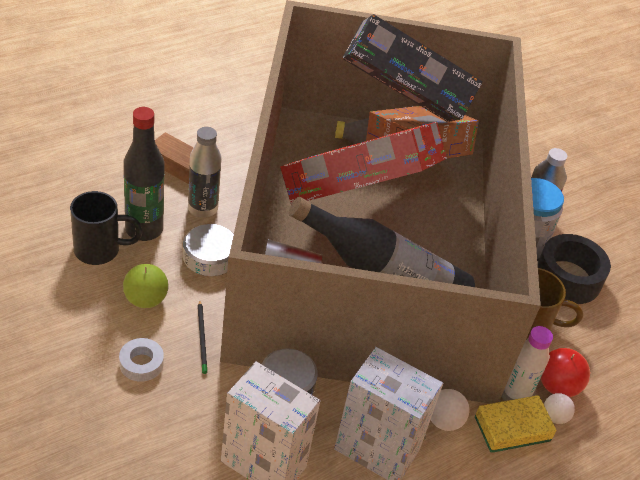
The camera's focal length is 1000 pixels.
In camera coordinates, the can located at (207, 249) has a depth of 1.52 m.
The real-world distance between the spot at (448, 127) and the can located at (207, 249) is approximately 0.43 m.
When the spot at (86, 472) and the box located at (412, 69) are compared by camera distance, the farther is the box located at (412, 69).
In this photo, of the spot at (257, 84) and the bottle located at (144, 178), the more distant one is the spot at (257, 84).
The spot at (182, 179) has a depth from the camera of 1.66 m.
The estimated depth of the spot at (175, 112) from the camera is 1.78 m.
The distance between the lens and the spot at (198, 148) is 1.52 m.
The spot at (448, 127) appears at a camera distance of 1.61 m.
